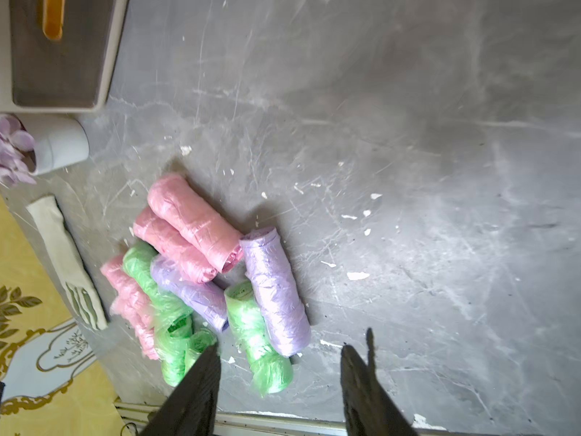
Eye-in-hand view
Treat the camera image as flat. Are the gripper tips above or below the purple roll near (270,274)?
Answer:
The gripper tips appear below the purple roll near (270,274) in the camera image.
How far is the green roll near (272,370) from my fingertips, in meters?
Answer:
Around 0.155m to the green roll near (272,370).
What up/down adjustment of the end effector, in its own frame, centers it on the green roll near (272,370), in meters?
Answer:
Shift 0.131m down.
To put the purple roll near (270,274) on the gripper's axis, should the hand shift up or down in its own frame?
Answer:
It's down.
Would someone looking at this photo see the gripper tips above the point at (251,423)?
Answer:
Yes.
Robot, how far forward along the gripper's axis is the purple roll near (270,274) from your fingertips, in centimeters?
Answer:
Around 9.4cm forward.
